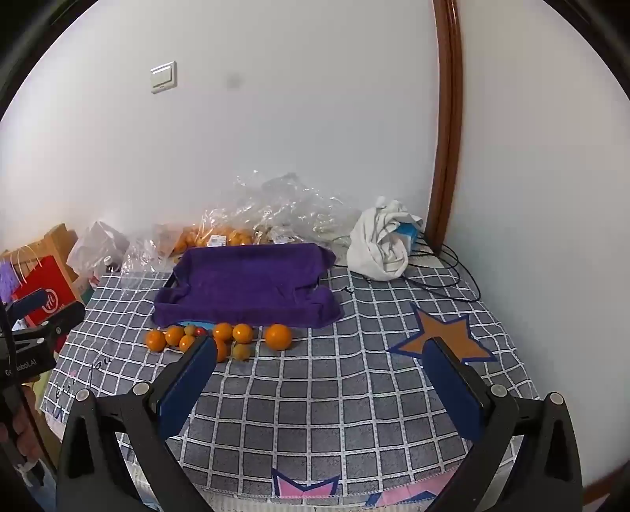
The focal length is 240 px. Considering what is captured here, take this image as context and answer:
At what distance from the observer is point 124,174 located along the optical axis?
553 millimetres

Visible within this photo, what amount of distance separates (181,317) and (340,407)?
1.059ft

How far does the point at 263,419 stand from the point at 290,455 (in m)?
0.06

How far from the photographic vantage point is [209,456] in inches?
8.45

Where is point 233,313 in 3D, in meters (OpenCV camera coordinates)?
(-0.150, 0.079, 0.397)

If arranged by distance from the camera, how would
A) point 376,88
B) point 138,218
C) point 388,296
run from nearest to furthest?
point 388,296 → point 376,88 → point 138,218

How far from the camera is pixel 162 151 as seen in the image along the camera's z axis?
21.35 inches

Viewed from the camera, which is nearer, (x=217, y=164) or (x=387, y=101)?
(x=387, y=101)

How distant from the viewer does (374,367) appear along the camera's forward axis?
0.33 meters

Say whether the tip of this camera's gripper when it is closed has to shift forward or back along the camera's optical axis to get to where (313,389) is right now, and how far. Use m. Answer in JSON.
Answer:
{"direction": "forward", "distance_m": 0.178}

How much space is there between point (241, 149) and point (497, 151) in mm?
643

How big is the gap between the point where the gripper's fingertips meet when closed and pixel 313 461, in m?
0.22

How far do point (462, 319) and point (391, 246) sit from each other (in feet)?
0.74

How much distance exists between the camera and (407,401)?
0.28 meters

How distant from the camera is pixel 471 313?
0.42 metres

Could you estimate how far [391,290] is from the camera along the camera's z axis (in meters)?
0.48

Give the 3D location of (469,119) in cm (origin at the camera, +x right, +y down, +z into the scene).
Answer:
(39.5, -39.5, 46.2)

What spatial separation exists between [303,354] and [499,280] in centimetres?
45.3

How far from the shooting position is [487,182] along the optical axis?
1.485ft

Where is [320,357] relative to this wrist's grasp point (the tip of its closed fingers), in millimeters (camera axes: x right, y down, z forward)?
(0, 100, 226)

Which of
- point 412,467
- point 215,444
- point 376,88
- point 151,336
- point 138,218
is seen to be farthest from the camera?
point 138,218

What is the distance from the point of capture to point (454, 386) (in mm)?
74

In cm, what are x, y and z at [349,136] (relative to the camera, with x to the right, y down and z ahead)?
(7.8, -35.5, 58.1)

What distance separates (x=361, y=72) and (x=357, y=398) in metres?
0.71

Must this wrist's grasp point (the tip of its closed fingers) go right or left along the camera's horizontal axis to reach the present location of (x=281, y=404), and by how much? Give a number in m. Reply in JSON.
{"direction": "left", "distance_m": 0.053}

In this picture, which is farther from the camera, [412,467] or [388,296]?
[388,296]

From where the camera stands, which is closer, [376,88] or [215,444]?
[215,444]
